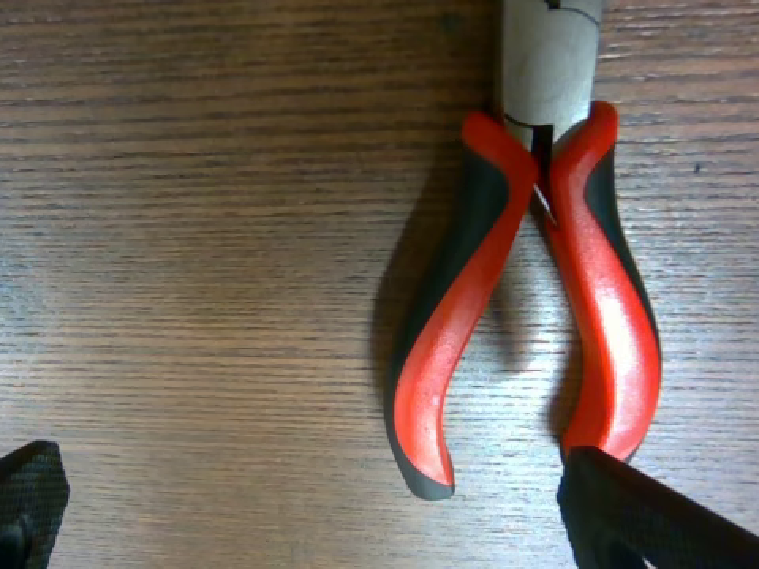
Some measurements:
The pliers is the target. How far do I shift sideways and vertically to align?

I'd say 3.4cm right and 5.8cm up.

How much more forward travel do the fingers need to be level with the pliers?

It's 0.5cm.

